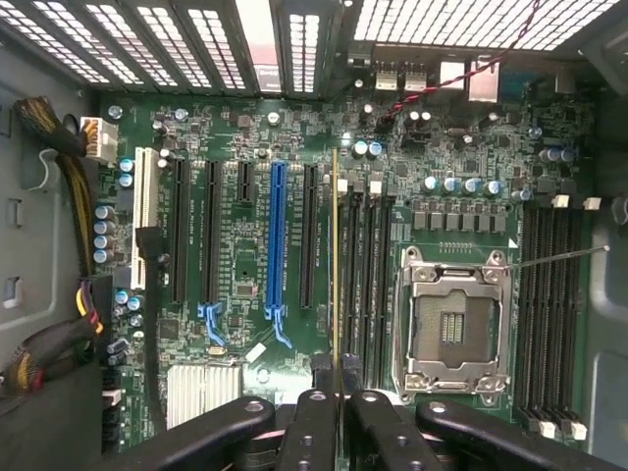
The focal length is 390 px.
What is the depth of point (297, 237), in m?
0.25
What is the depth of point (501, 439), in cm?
8.6
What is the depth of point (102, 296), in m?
0.23
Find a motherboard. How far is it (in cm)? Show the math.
Pixel: (454, 190)
Edge pixels: (100, 271), (586, 263)
Size in the image = sqrt((586 - 100)^2 + (271 - 263)^2) = 486 px
Physical size ≈ 31.9 cm
Distance = focal length * physical size / size in the image = 390 * 31.9 / 486 = 25.6 cm
